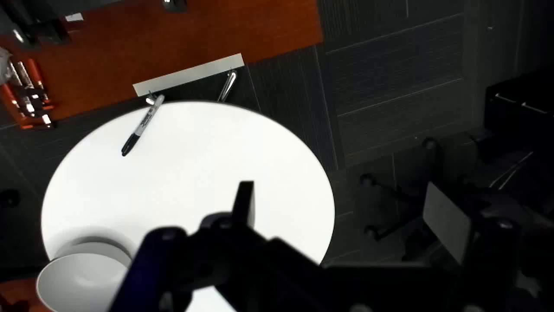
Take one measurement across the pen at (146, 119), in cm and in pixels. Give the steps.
Actual span: about 13.2 cm
Edge pixels: (122, 155), (163, 95)
Apparent span = sqrt((163 - 122)^2 + (155 - 95)^2) = 73 px
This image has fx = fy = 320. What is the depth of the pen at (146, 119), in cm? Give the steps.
Distance = focal length * actual span / apparent span = 320 * 13.2 / 73 = 57.9 cm
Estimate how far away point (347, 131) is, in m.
1.514
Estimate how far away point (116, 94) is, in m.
1.242
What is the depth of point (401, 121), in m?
1.545
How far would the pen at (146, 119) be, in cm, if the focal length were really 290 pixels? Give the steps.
Distance = focal length * actual span / apparent span = 290 * 13.2 / 73 = 52.4 cm
